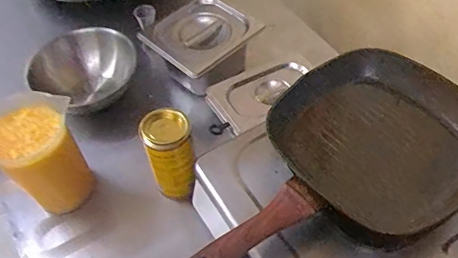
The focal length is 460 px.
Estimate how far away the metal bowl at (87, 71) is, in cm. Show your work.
Edge pixels: (24, 71), (134, 71)
True size ~ 21.1 cm
Size in pixels = 134 - 24 = 110 px
Distance = focal length * true size / size in pixels = 460 * 21.1 / 110 = 88.2 cm
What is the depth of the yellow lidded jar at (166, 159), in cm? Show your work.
Edge pixels: (155, 109), (188, 198)
True size ~ 14.3 cm
Size in pixels = sqrt((188 - 155)**2 + (198 - 109)**2) = 95 px
Distance = focal length * true size / size in pixels = 460 * 14.3 / 95 = 69.2 cm
